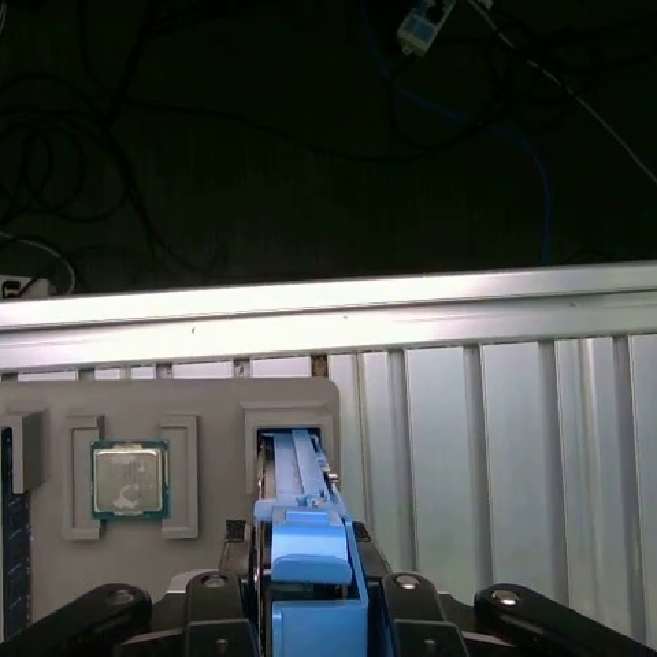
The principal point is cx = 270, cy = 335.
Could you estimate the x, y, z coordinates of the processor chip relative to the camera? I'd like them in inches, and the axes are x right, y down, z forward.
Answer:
(-2.6, 2.7, 10.2)
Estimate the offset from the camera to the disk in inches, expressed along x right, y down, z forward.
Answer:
(0.4, 1.9, 7.4)
